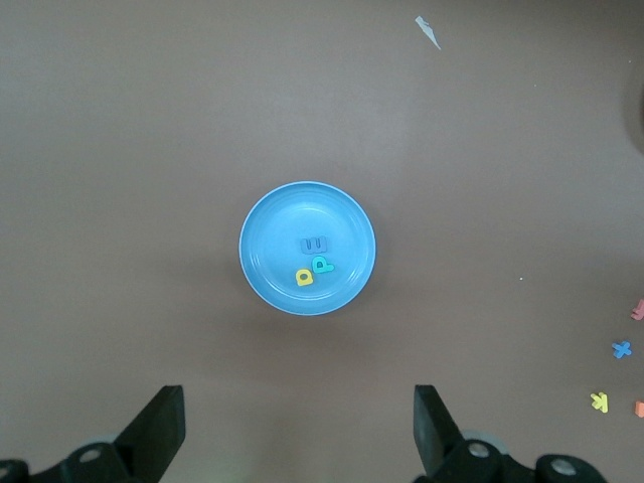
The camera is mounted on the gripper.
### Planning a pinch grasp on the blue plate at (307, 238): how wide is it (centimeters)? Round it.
20

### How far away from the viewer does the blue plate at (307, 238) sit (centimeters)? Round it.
59

